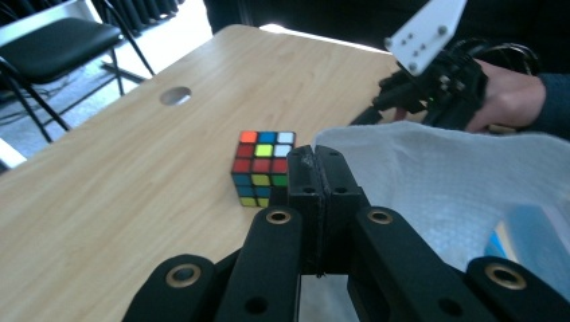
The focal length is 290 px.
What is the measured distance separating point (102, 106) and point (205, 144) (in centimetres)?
142.8

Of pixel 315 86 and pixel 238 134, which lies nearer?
pixel 238 134

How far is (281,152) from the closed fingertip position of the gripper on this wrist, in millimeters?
163

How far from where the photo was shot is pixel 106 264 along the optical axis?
0.28 m

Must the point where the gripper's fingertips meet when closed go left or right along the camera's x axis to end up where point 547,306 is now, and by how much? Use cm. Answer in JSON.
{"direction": "right", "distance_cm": 3.4}

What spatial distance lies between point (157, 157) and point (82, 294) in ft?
0.54

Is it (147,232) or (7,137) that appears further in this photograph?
(7,137)

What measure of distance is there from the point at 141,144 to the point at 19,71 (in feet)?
2.93

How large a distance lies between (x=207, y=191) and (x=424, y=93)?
0.805 ft

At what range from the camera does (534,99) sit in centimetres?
26.2

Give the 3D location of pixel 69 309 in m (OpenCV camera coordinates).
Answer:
(-0.187, 0.129, 0.251)

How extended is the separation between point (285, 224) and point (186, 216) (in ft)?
0.85

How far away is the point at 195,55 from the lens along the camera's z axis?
0.54 metres

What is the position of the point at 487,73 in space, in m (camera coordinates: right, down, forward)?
(0.192, -0.084, 0.274)

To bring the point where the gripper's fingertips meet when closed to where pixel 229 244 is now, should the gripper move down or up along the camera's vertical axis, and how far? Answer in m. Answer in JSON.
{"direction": "down", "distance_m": 0.072}

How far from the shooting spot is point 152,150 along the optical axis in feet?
1.24

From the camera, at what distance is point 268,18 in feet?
5.43

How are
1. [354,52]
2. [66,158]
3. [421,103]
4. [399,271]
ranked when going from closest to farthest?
[399,271]
[421,103]
[66,158]
[354,52]

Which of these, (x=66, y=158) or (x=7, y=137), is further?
(x=7, y=137)

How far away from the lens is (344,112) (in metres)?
0.39

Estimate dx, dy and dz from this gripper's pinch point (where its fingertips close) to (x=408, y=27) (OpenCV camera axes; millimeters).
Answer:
(98, -125, 141)

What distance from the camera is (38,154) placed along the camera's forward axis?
1.286 feet

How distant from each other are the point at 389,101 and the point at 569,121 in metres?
0.16

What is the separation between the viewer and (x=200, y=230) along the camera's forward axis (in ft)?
0.96

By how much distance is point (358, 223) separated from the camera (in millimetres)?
70

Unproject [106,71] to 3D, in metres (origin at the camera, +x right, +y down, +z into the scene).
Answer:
(-1.088, -0.549, 1.769)

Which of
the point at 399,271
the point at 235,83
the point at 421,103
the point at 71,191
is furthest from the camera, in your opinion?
the point at 235,83
